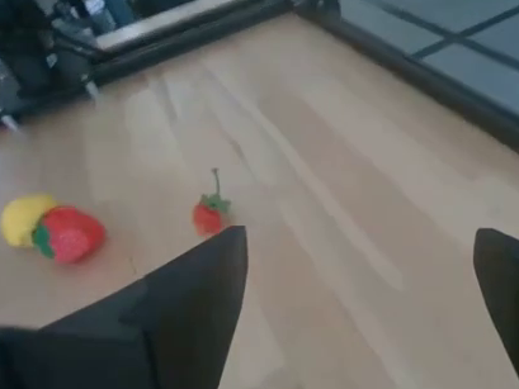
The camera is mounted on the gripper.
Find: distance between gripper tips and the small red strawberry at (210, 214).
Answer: 25 centimetres
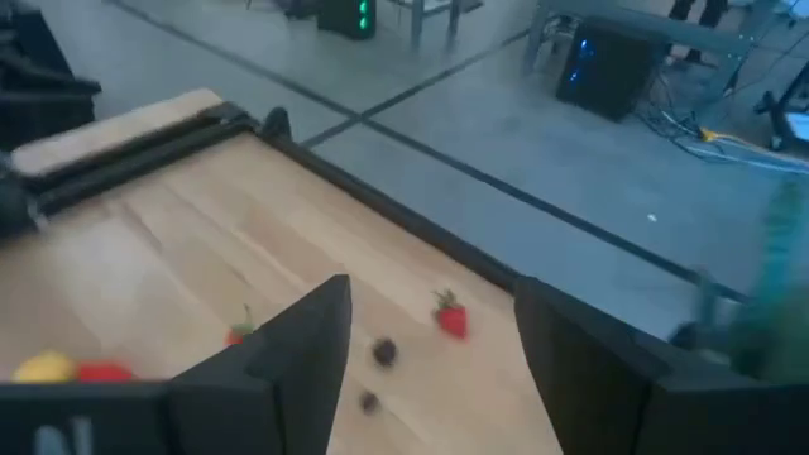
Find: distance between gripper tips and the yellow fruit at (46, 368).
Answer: 41 centimetres
